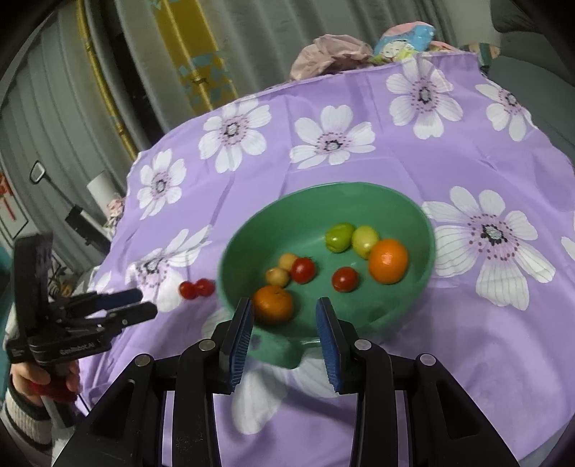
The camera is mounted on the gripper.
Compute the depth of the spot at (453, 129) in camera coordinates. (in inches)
15.9 in

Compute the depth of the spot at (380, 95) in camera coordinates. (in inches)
18.5 in

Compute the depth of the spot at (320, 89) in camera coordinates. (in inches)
19.6 in

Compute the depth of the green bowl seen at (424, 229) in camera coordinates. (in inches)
6.6 in

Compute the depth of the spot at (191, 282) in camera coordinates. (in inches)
13.2 in

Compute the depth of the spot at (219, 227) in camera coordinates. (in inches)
16.9 in

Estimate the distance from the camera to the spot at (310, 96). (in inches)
20.6 in

